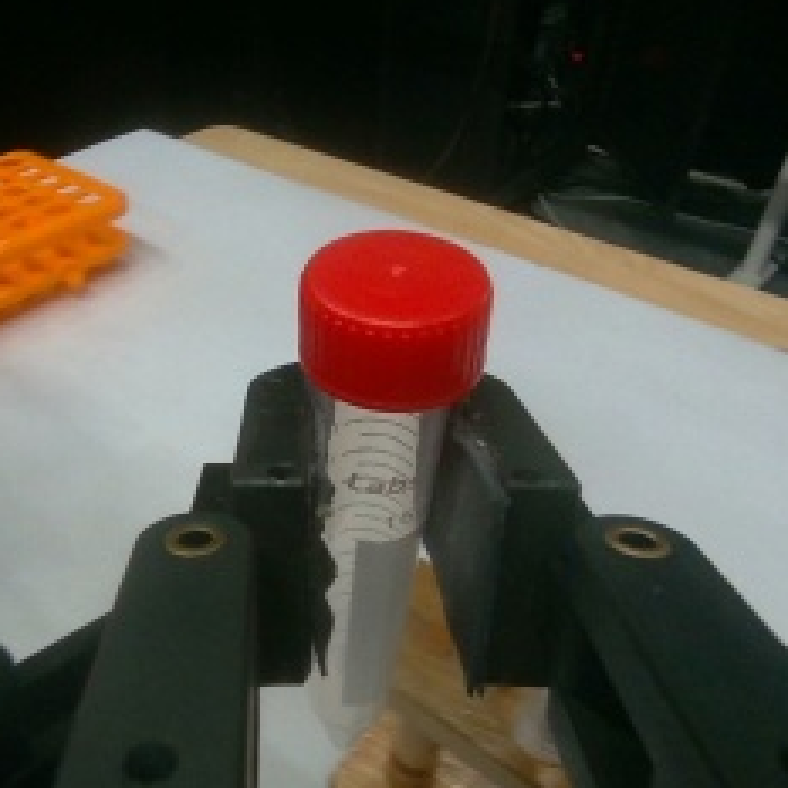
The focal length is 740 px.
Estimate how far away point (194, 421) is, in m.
0.360
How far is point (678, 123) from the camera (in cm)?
157.9
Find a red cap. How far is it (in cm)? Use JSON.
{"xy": [394, 282], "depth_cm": 7.1}
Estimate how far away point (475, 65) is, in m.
1.472
